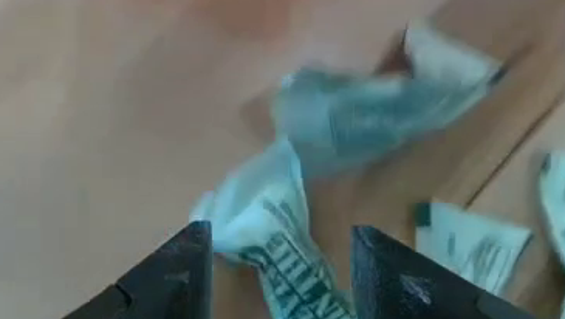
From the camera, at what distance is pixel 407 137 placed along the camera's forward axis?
124 millimetres

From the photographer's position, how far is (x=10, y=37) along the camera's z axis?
107mm

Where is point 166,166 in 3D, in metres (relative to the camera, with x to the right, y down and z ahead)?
(-0.027, 0.002, 0.115)

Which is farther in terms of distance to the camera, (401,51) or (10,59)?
(401,51)

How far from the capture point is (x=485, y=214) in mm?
137

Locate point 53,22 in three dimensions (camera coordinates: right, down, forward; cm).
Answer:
(-5.2, -3.1, 11.0)

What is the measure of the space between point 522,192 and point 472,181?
0.015 meters

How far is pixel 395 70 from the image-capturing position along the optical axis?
0.430ft

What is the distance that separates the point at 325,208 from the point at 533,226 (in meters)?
0.059

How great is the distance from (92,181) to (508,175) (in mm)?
107

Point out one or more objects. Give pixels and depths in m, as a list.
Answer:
- scrap (284,267): 0.112 m

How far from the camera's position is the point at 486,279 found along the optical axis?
0.420ft

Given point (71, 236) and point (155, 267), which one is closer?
point (155, 267)

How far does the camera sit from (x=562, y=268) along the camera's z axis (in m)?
0.141

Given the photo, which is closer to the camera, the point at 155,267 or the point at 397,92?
the point at 155,267

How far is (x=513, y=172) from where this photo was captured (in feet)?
0.456

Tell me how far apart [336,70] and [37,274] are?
8.5 cm

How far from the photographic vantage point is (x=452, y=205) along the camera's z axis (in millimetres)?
134
